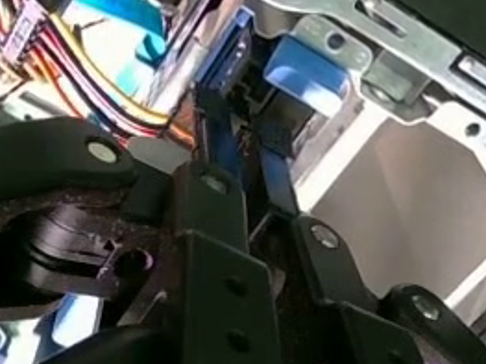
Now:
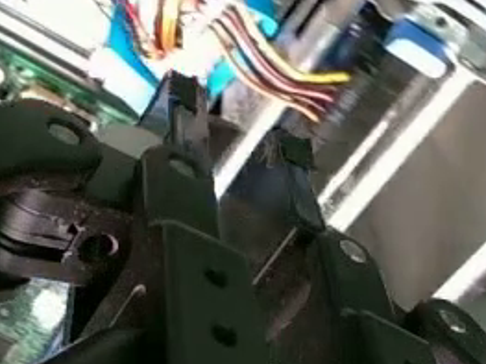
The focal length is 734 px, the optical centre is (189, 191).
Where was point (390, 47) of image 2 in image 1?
[271, 73]
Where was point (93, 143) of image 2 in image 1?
on the gripper
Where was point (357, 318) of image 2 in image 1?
on the gripper
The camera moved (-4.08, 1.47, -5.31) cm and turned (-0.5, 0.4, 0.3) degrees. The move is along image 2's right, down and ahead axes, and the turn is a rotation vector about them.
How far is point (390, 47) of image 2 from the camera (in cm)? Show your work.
Same point in image 1: (271, 73)
Lens distortion: small
Without the rotation = (271, 73) rotated by (0.5, -0.4, -0.3) degrees = (265, 66)
Shift in x = 265 - 390 = -125 px
Pixels from centre = 265 - 189 = 76 px
Depth = (focal length × move right - pixels from centre × move ahead) / shift = (734 × (-4.08) - 76 × (-5.31)) / (-125) = (-2994.72 - (-403.56)) / (-125) = -2591.16 / (-125) = 20.7 cm
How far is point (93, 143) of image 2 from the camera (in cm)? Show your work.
Same point in image 1: it moves with the camera, so can't triangulate
Depth by eye ≈ 11.3 cm
